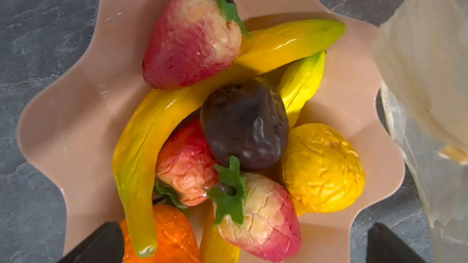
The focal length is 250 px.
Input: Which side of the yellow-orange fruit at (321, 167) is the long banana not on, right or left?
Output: Right
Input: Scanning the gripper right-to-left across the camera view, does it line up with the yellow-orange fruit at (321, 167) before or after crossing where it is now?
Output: Before
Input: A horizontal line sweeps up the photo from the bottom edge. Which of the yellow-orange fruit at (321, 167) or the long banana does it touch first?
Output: The yellow-orange fruit
